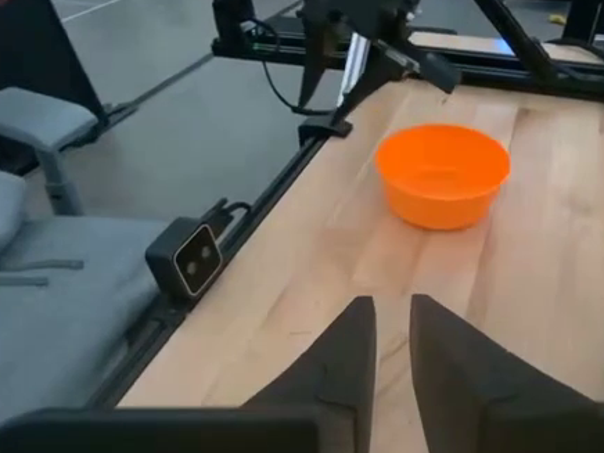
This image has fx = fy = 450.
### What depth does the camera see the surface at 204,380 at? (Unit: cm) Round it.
31

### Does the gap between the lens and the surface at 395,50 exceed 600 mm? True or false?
False

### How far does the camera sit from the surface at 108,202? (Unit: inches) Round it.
76

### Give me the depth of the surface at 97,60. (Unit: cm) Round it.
319

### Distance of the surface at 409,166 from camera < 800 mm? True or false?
True

